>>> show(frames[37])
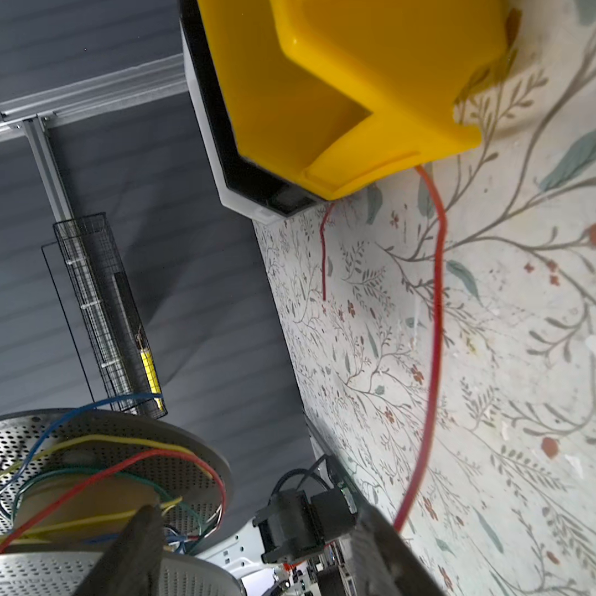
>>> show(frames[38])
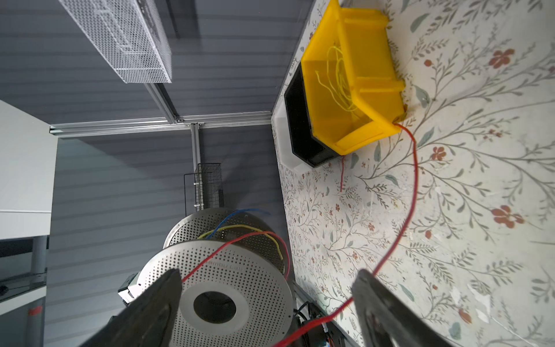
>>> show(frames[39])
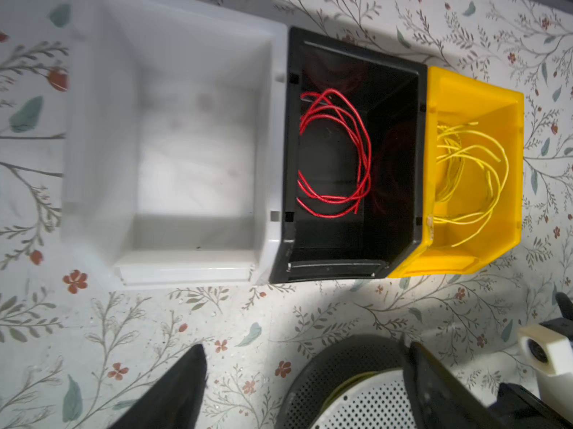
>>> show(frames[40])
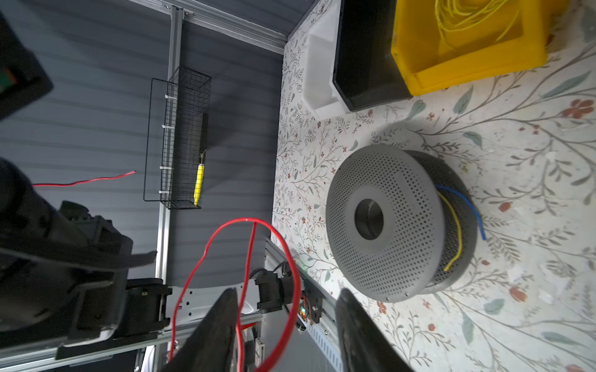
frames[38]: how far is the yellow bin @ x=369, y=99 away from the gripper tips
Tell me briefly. 22.4 cm from the fingertips.
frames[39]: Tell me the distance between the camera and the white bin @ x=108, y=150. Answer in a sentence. The camera is 15.3 cm from the white bin @ x=108, y=150.
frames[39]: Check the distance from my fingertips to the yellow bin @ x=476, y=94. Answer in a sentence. I'd put it at 26.4 cm.
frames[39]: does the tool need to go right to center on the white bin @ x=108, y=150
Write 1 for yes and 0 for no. 0
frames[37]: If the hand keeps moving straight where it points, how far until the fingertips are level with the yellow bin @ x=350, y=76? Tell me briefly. The yellow bin @ x=350, y=76: 6.3 cm.
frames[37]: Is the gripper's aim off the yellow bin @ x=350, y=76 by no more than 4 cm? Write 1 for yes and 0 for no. 0
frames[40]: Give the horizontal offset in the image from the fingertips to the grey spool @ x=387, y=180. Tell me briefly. Close to 13.3 cm right.
